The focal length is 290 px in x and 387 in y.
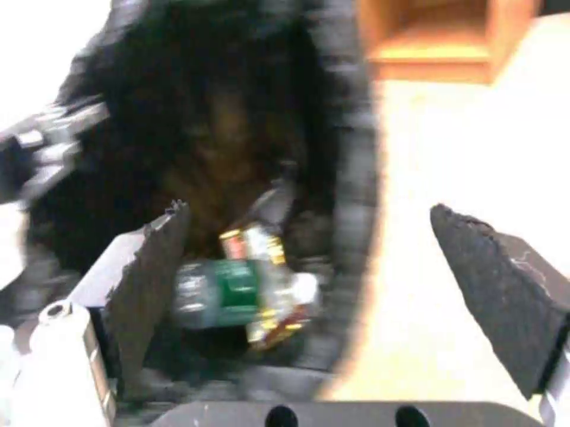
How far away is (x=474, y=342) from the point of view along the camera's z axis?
44.4 centimetres

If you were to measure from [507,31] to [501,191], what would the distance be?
16.64 inches

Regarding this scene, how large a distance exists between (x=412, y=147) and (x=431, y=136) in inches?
2.18

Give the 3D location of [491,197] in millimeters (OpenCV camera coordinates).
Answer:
(418, -26, 583)

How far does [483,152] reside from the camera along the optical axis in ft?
2.160

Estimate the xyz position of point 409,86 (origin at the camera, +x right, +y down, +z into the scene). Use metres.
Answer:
(0.402, -0.312, 0.934)

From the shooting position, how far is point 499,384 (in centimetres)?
40.2

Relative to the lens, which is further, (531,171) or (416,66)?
(416,66)

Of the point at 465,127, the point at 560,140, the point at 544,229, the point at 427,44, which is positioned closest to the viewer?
the point at 544,229

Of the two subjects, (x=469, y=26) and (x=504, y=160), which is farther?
(x=469, y=26)

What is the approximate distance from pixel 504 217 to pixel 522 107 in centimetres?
29.4

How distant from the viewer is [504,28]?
2.496 ft

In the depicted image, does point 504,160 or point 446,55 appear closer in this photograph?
point 504,160

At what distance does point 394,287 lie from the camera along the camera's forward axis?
1.797 feet

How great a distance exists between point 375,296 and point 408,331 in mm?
78

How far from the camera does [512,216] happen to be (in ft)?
1.779

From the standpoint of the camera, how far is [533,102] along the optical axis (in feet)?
2.267

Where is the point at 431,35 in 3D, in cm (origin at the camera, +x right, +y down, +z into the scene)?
(47.2, -43.7, 93.1)

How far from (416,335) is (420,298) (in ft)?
0.184

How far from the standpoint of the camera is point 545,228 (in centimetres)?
50.6

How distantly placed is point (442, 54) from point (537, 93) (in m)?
0.244

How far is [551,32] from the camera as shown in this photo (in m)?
0.821

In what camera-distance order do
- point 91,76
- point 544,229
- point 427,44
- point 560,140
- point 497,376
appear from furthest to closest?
point 427,44 > point 560,140 > point 544,229 > point 497,376 > point 91,76
